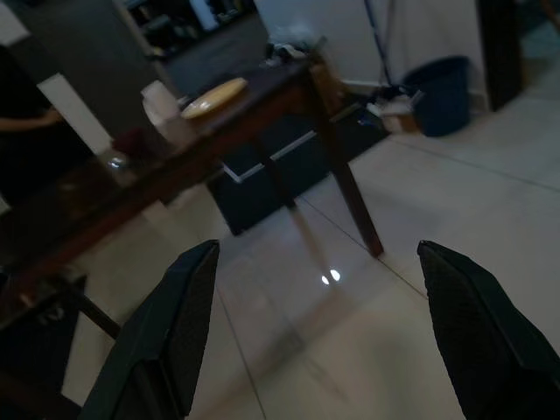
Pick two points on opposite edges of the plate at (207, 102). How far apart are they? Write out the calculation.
Real size ≈ 19.7 cm
Edge pixels: (184, 117), (245, 80)
Size in pixels = sqrt((245 - 184)^2 + (117 - 80)^2) = 71 px
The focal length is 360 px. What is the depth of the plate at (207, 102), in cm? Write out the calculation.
Distance = focal length * real size / size in pixels = 360 * 19.7 / 71 = 99.9 cm
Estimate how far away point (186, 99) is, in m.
1.262
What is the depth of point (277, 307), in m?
1.172
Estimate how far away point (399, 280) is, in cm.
104.1
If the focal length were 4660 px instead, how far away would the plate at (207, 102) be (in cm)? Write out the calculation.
Distance = focal length * real size / size in pixels = 4660 * 19.7 / 71 = 1293.0 cm
